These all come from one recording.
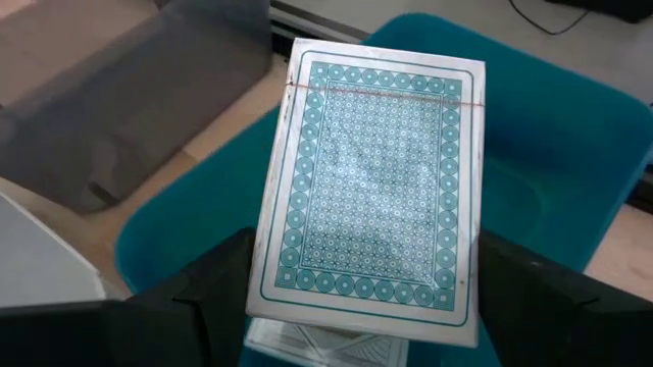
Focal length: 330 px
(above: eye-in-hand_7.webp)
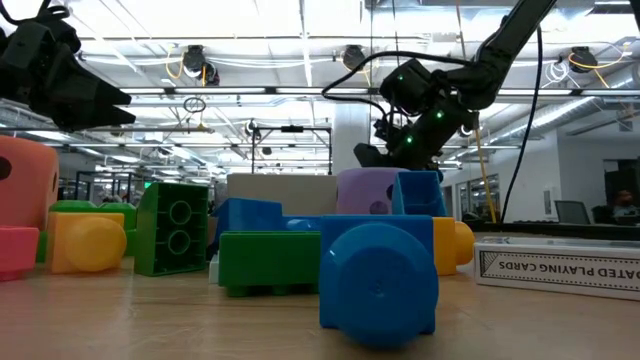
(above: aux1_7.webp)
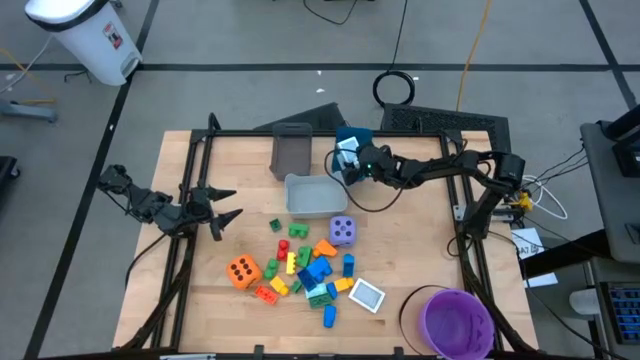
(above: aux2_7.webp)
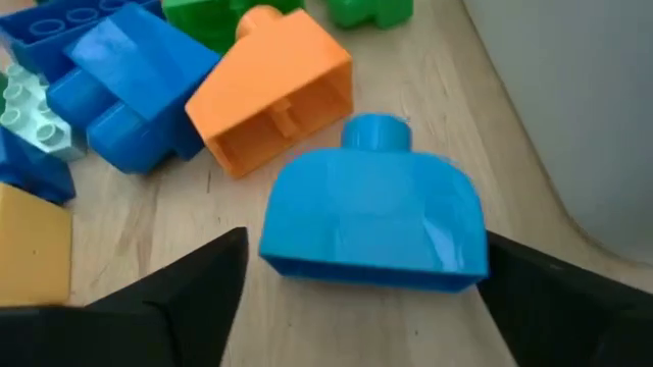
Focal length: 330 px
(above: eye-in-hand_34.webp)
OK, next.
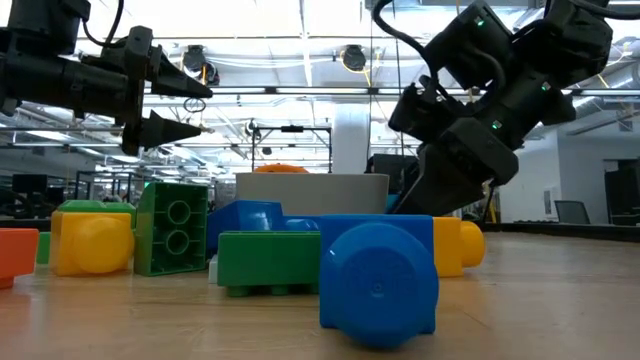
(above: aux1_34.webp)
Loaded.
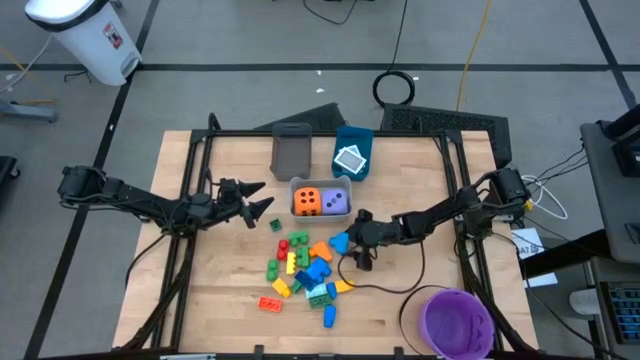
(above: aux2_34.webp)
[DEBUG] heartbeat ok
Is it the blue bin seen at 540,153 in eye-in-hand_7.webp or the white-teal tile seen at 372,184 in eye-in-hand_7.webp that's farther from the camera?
blue bin
